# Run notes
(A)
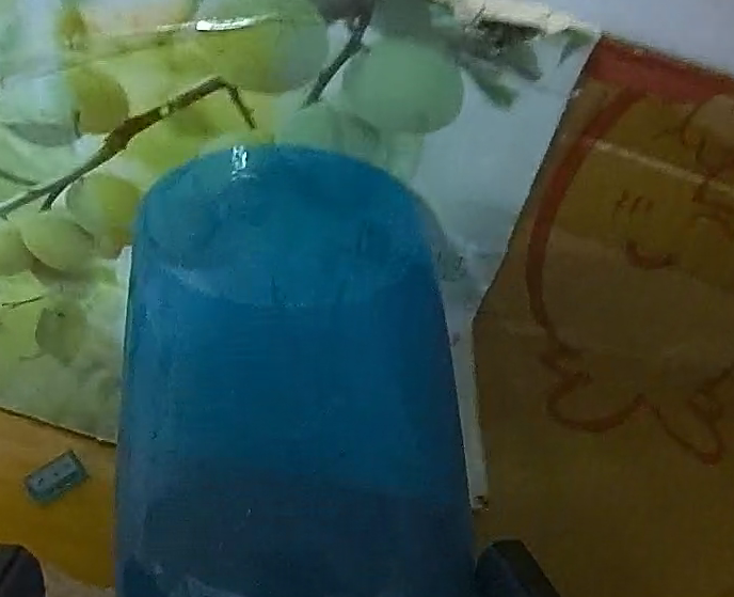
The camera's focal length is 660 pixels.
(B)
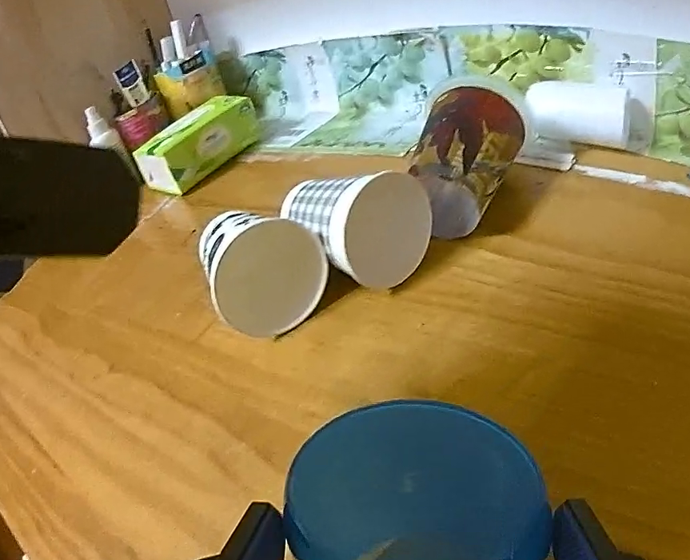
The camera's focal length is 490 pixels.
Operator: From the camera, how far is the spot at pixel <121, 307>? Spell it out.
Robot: Thirty-nine centimetres.
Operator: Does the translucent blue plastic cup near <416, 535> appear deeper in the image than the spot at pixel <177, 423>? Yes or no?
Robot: No.
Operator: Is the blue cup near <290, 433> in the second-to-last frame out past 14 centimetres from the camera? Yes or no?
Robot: No.
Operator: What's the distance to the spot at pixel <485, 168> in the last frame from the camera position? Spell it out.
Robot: Thirty-one centimetres.
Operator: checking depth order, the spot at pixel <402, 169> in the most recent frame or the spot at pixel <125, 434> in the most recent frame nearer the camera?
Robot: The spot at pixel <125, 434> in the most recent frame.
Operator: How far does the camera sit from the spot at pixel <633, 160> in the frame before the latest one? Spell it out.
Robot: Fifteen centimetres.
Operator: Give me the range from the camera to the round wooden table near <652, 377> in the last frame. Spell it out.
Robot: Twenty-one centimetres.
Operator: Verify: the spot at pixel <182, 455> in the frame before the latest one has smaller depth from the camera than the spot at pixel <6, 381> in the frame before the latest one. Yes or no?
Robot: Yes.
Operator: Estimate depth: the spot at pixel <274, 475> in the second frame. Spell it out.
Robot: Twenty-three centimetres.
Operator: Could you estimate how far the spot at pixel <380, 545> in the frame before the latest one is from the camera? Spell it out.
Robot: Ten centimetres.
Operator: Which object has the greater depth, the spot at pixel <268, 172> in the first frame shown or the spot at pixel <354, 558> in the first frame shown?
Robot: The spot at pixel <268, 172> in the first frame shown.
